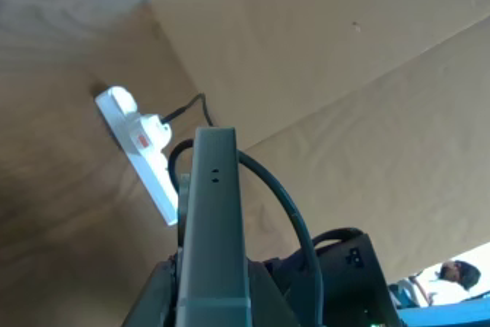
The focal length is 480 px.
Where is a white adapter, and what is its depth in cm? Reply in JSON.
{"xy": [142, 133], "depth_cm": 63.9}
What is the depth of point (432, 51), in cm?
94.4
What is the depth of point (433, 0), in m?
0.929
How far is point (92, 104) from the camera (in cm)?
65.1
